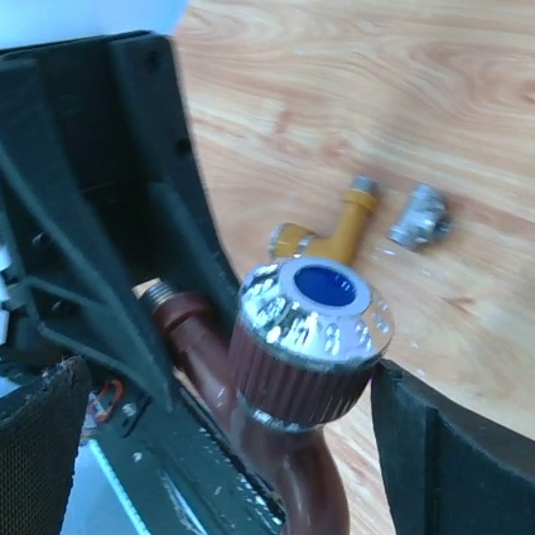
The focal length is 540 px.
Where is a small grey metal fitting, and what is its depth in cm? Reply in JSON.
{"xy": [420, 218], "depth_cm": 39.3}
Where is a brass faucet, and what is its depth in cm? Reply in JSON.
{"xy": [341, 244], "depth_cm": 44.4}
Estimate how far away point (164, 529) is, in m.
0.516
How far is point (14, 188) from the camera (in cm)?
19.0
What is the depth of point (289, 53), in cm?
58.5
